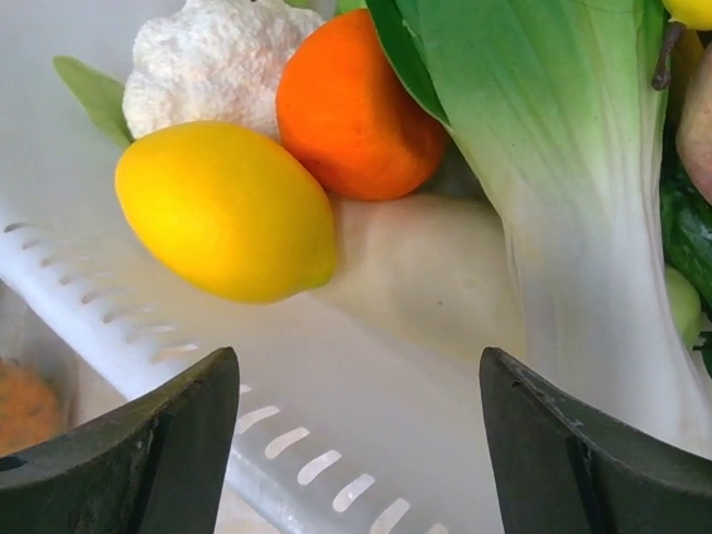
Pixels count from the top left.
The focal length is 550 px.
distance from camera to the spot at 124,294? -> about 0.188 metres
How much distance separates the camera from the spot at 258,10? -> about 0.238 metres
distance the spot at 124,294 and the spot at 525,80 -> about 0.146 metres
distance camera the spot at 525,80 -> about 0.155 metres
How far would I have to move to get from the spot at 525,404 to the spot at 258,10 in a straight line? -> about 0.205 metres
Estimate, in the real 3D scene, the distance from the spot at 682,5 to the spot at 607,350. -> about 0.096 metres
Of the spot at 525,404 and the spot at 682,5, which is a longer way from the camera? -> the spot at 682,5
Tell me the distance from the camera to the spot at 607,350. -> about 0.157 metres
